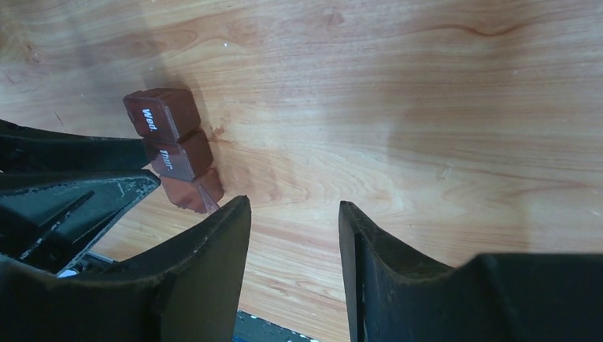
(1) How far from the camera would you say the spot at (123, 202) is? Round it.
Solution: 21 centimeters
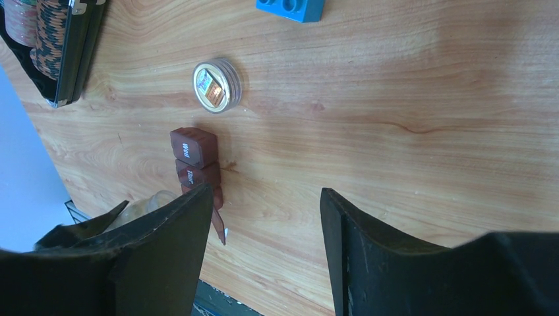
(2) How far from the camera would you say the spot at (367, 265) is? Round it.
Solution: 7 centimeters
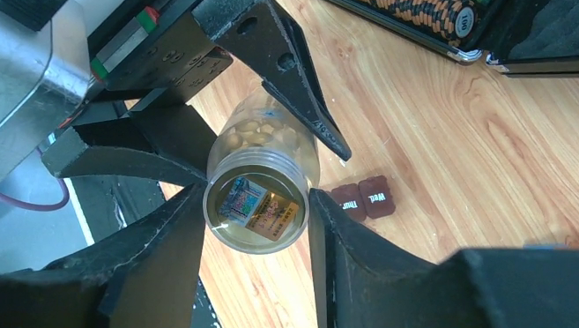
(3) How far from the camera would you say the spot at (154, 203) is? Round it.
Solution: 47 centimeters
